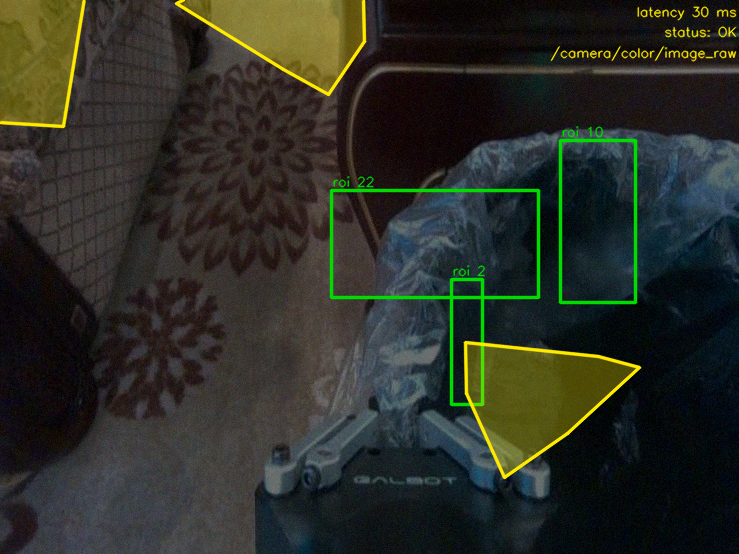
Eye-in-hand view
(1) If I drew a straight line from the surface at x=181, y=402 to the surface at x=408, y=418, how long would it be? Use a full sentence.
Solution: The estimated distance from the surface at x=408, y=418 to the surface at x=181, y=402 is 58.0 cm.
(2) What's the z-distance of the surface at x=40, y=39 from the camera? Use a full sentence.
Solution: Relative to the camera, the surface at x=40, y=39 sits at a depth of 42.2 cm.
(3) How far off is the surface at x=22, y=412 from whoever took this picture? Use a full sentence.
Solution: The surface at x=22, y=412 appears at a camera distance of 46.1 cm.
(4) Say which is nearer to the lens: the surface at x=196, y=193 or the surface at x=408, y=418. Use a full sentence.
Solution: Between the surface at x=408, y=418 and the surface at x=196, y=193, the nearer to the camera turns out to be the surface at x=408, y=418.
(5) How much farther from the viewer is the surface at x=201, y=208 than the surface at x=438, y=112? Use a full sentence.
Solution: The surface at x=201, y=208 sits deeper in the scene than the surface at x=438, y=112, by 46.8 cm.
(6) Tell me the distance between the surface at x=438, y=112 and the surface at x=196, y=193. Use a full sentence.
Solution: The 3D distance between the surface at x=438, y=112 and the surface at x=196, y=193 comes to 66.7 cm.
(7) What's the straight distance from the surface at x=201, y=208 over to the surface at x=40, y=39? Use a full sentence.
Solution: The segment joining the surface at x=201, y=208 and the surface at x=40, y=39 has a length of 40.7 cm.
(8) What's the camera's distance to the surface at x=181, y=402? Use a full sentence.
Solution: The surface at x=181, y=402 sits 62.3 cm from the camera.
